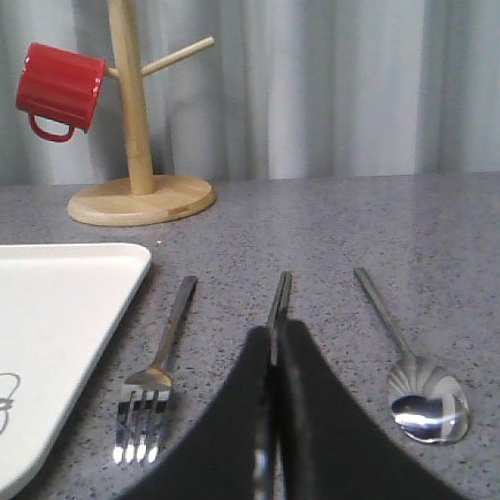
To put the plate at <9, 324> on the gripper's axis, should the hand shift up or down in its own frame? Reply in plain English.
In gripper coordinates, pointing straight at the plate at <9, 324> requires the gripper to move down.
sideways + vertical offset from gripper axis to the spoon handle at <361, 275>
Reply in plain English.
To center the spoon handle at <361, 275> on the tool axis, the gripper moves 63 mm to the right and 116 mm down.
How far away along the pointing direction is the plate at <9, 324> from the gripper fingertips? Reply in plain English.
Along the tool axis, the plate sits beyond the tool tip by 212 mm.
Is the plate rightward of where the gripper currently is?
no
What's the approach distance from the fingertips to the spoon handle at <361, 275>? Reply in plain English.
The gripper's remaining advance to be level with the spoon handle at <361, 275> is 270 mm.
